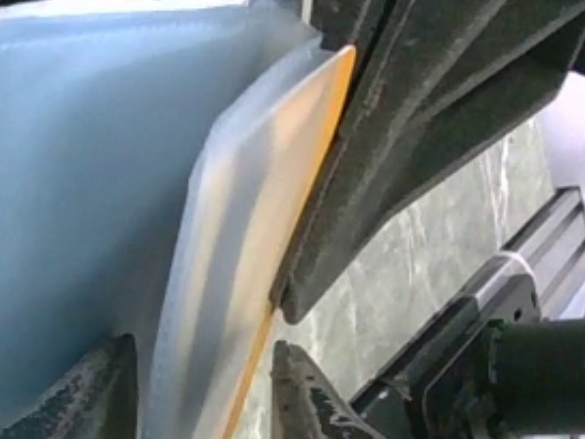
From this vantage point, how far off is the surface at <489, 91>, in m? Format: JSON
=> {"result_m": 0.178}
Is the surface at <238, 277> out past 0.2 m from the camera? Format: JSON
=> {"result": false}
Along the viewing direction, how far away is the surface at <384, 97>, in m? Format: JSON
=> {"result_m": 0.146}
Camera distance of the surface at <161, 191>, in m? Format: JSON
=> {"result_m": 0.130}
The surface at <206, 249> closer than the surface at <350, 335>? Format: JSON
=> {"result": true}
